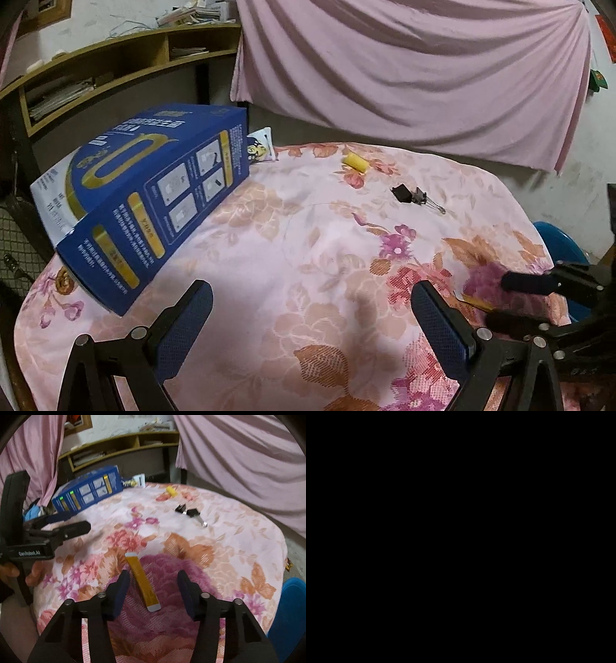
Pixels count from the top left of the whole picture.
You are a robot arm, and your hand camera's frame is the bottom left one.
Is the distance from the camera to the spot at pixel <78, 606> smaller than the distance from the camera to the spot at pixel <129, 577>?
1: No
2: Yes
2
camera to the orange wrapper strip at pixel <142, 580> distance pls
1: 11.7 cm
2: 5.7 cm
1
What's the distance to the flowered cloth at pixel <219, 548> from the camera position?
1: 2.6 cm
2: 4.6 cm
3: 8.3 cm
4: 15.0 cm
4
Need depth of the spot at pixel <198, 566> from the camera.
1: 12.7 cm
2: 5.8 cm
1
